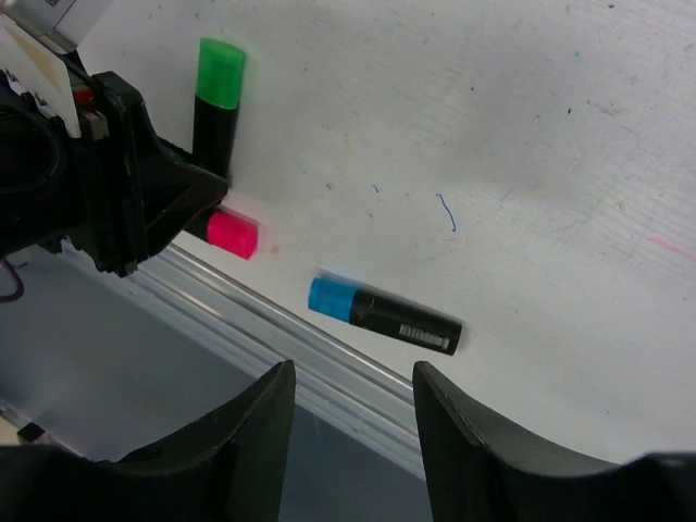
lens-to-pixel (389,375) distance - 33 cm.
proximity winner pixel (355,406) vs pixel (119,85) - Pixel (119,85).
pixel (291,321) camera distance - 34 cm.
pixel (175,61) distance from lens - 27 cm.
pixel (288,132) depth - 26 cm.
sensor-to-pixel (380,451) distance - 37 cm.
